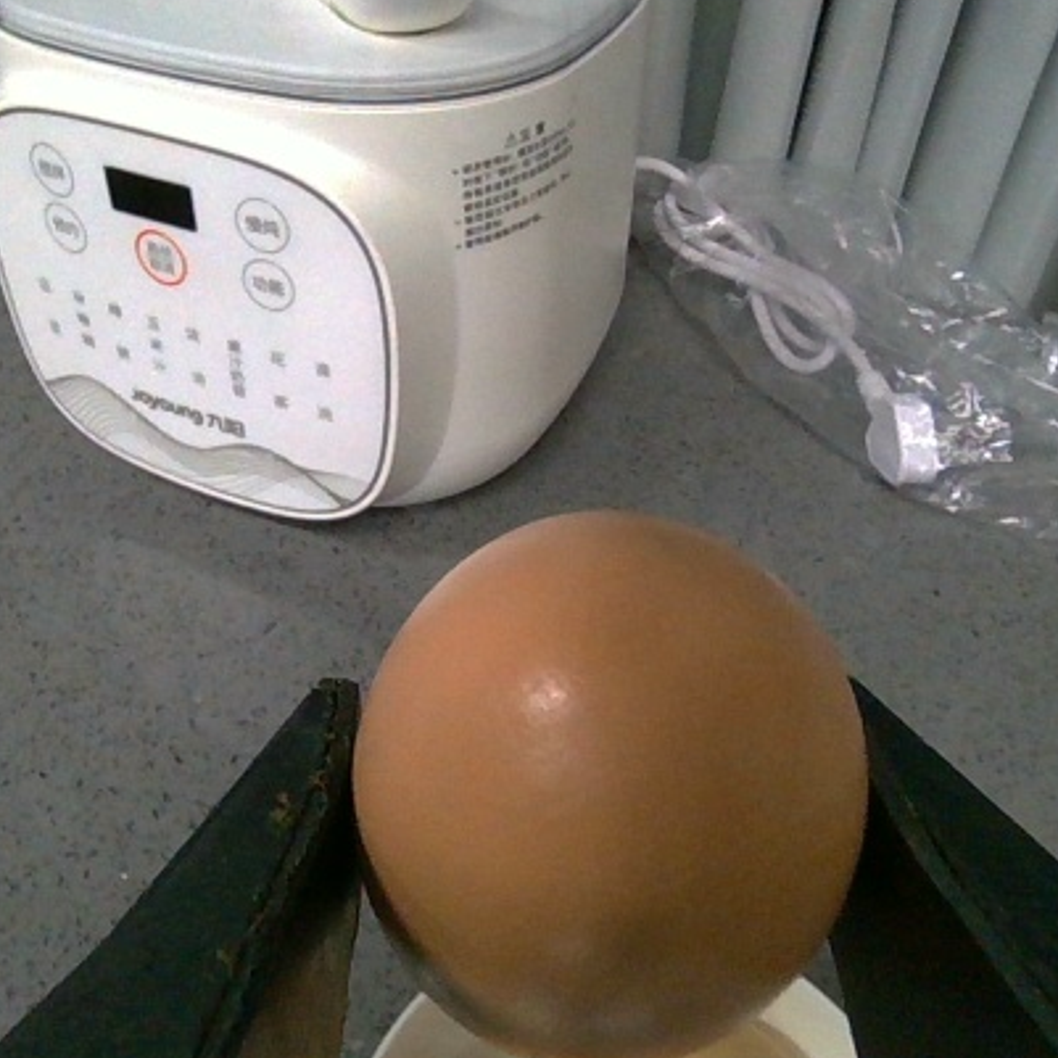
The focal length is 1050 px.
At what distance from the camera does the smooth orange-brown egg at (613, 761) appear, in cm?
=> Somewhere near 7 cm.
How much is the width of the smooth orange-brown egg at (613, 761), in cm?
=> I'd put it at 4 cm.
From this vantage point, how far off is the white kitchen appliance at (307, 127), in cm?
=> 27 cm, roughly.
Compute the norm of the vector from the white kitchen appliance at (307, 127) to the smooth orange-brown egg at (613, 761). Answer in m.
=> approx 0.23 m
